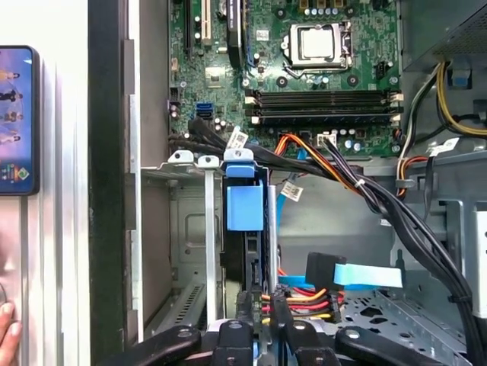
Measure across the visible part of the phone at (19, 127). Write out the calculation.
Real size ~ 16.4 cm
Endpoints: (19, 46), (19, 194)
Size in the image = 194 - 46 = 148 px
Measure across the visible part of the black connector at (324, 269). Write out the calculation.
Real size ~ 1.4 cm
Endpoints: (322, 288), (327, 253)
Size in the image = sqrt((327 - 322)**2 + (288 - 253)**2) = 35 px
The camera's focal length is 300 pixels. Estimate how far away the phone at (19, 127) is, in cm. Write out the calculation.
Depth = focal length * real size / size in the image = 300 * 16.4 / 148 = 33.2 cm
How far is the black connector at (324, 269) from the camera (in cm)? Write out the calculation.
Depth = focal length * real size / size in the image = 300 * 1.4 / 35 = 12.0 cm
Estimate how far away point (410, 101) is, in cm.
32.4
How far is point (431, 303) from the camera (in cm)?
27.4
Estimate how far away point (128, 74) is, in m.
0.167
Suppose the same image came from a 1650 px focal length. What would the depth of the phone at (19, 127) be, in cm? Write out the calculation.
Depth = focal length * real size / size in the image = 1650 * 16.4 / 148 = 182.8 cm
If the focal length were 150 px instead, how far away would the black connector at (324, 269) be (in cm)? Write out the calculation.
Depth = focal length * real size / size in the image = 150 * 1.4 / 35 = 6.0 cm
